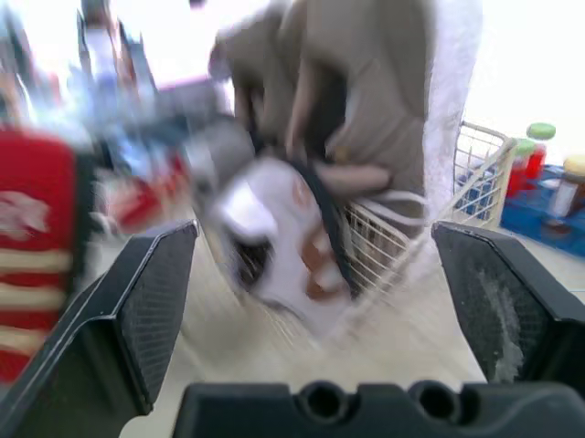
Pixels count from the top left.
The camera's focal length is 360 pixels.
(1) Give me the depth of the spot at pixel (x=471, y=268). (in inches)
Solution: Around 3 inches.
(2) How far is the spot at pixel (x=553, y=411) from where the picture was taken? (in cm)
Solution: That's 5 centimeters.
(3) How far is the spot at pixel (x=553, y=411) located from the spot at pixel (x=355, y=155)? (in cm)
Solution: My estimate is 19 centimeters.
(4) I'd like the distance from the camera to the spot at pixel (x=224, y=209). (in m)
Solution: It's 0.20 meters away.
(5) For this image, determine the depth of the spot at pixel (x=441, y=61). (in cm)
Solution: I'd say 20 centimeters.
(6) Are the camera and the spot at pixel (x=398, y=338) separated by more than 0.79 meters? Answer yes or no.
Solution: no
